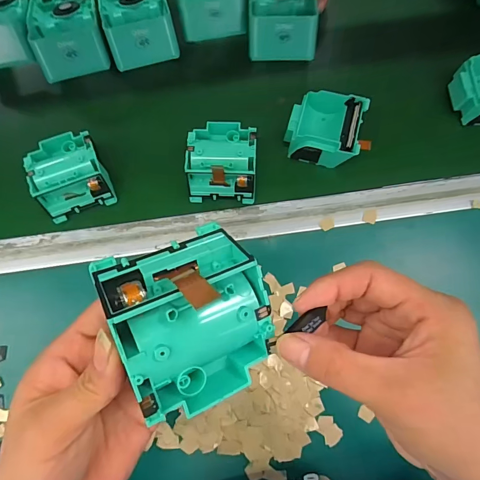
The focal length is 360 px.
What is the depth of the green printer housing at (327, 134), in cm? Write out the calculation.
Endpoints: (285, 131), (360, 146)
Physical size ≈ 8.7 cm
Apparent size = √((360 - 285)² + (146 - 131)²) = 76 px
Distance = focal length × physical size / apparent size = 360 × 8.7 / 76 = 41.2 cm
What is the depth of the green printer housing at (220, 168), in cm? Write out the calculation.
Endpoints: (215, 121), (215, 200)
Physical size ≈ 8.6 cm
Apparent size = 200 - 121 = 79 px
Distance = focal length × physical size / apparent size = 360 × 8.6 / 79 = 39.2 cm
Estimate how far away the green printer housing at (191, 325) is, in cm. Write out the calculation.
Endpoints: (158, 250), (213, 406)
Physical size ≈ 8.7 cm
Apparent size = √((213 - 158)² + (406 - 250)²) = 165 px
Distance = focal length × physical size / apparent size = 360 × 8.7 / 165 = 19.0 cm
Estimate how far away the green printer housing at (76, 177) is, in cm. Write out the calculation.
Endpoints: (51, 137), (78, 212)
Physical size ≈ 8.7 cm
Apparent size = √((78 - 51)² + (212 - 137)²) = 80 px
Distance = focal length × physical size / apparent size = 360 × 8.7 / 80 = 39.1 cm
